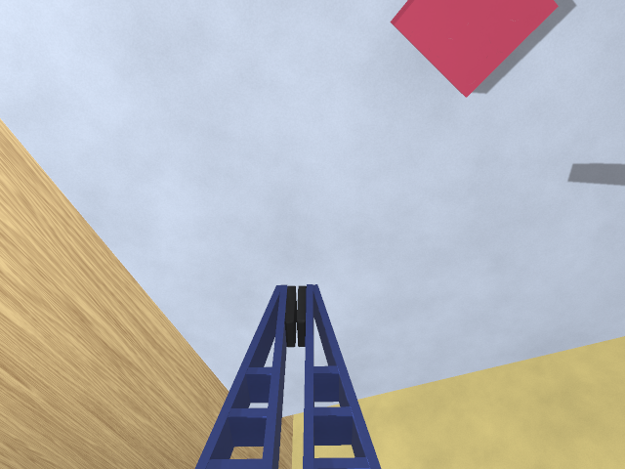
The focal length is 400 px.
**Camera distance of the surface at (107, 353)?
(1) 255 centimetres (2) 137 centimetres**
(2)

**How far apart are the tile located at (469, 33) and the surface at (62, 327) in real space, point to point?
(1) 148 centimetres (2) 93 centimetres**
(1)

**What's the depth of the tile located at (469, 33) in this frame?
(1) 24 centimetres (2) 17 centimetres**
(2)

